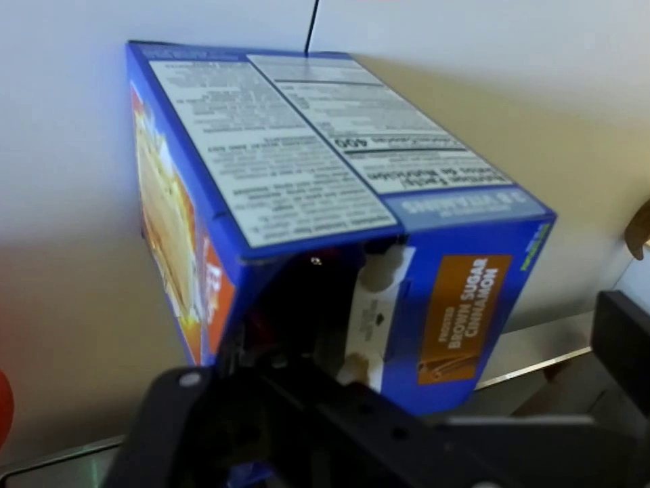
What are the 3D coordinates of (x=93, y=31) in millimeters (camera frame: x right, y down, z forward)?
(-83, -76, 188)

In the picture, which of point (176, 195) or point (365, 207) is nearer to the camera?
point (365, 207)

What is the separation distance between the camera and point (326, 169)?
0.446 ft

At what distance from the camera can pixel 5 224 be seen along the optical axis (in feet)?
0.70

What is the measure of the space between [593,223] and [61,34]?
42.7 centimetres

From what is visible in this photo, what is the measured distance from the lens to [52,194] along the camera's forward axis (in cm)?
21.5

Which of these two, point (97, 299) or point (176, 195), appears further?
point (97, 299)

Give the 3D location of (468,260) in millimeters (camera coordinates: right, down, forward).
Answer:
(41, 5, 137)

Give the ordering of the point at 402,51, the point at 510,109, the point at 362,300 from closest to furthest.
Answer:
1. the point at 362,300
2. the point at 402,51
3. the point at 510,109

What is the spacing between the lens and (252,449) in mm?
117

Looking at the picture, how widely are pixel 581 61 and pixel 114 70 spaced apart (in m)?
0.27

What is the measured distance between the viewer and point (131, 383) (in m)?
0.30

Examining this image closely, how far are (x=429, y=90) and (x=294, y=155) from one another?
0.514 feet

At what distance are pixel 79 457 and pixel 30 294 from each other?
8.9 centimetres

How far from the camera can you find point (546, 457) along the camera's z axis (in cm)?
8.4

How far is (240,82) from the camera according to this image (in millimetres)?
179

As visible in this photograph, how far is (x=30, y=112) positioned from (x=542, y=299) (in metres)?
0.45

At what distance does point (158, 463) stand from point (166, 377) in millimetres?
27

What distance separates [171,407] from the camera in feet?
0.33

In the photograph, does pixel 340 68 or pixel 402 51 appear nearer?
pixel 340 68

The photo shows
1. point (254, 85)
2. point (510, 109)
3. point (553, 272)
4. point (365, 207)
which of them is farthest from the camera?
point (553, 272)

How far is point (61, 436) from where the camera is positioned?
0.30 metres

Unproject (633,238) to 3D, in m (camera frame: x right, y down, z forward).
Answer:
(0.307, -0.005, 0.470)
